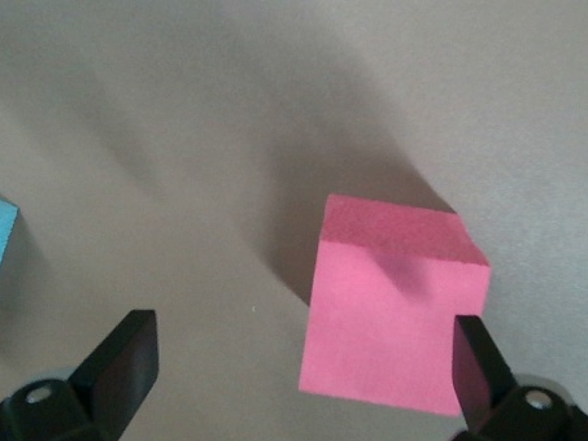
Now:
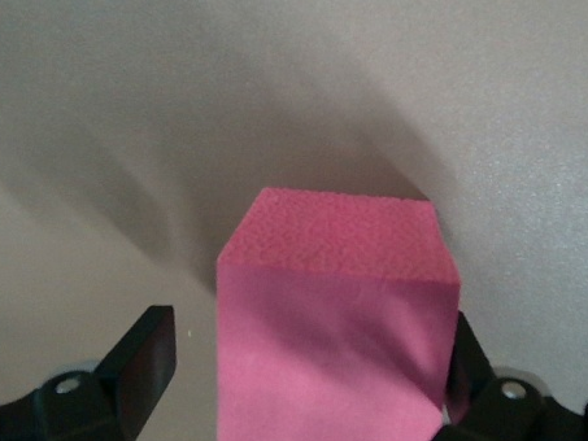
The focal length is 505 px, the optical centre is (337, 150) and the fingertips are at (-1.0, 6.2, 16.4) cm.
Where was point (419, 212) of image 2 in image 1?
[451, 220]
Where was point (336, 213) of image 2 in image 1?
[390, 216]
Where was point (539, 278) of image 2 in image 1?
[535, 279]
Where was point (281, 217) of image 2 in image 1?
[351, 215]
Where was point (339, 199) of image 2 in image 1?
[389, 206]
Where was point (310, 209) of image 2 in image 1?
[371, 212]
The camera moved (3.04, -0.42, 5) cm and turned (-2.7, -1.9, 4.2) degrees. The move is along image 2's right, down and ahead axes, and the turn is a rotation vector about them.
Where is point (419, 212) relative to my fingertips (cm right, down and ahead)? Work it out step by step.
Same point in image 1: (451, 220)
Lens distortion: small
Without the rotation = (451, 220) rotated by (2.7, 1.9, -4.2) degrees = (472, 187)
Parallax in x = 472 - 419 = 53 px
Pixels from centre = 472 - 337 = 135 px
Depth = (focal length × move right - pixels from centre × move ahead) / parallax = (505 × 3.04 - 135 × 5) / 53 = (1535.2 - 675) / 53 = 860.2 / 53 = 16.2 cm
Right of the camera = (x - centre x) × depth / focal length = (419 - 337) × 16.2 / 505 = 2.6 cm
Down from the camera = (y - centre y) × depth / focal length = (212 - 150) × 16.2 / 505 = 2.0 cm
Offset = (right, down, depth) - fingertips = (2.6, 2.0, 16.2) - (-1.0, 6.2, 16.4) = (3.6, -4.2, -0.2) cm
Between the fingers? no
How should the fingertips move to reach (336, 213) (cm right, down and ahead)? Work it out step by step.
Same point in image 1: (390, 216)
Lens distortion: small
Without the rotation = (390, 216) rotated by (2.7, 1.9, -4.2) degrees = (411, 188)
Parallax in x = 411 - 336 = 75 px
Pixels from centre = 411 - 337 = 74 px
Depth = (focal length × move right - pixels from centre × move ahead) / parallax = (505 × 3.04 - 74 × 5) / 75 = (1535.2 - 370) / 75 = 1165.2 / 75 = 15.5 cm
Right of the camera = (x - centre x) × depth / focal length = (336 - 337) × 15.5 / 505 = 0.0 cm
Down from the camera = (y - centre y) × depth / focal length = (213 - 150) × 15.5 / 505 = 1.9 cm
Offset = (right, down, depth) - fingertips = (0.0, 1.9, 15.5) - (-1.0, 6.2, 16.4) = (1.0, -4.3, -0.9) cm
Between the fingers? no
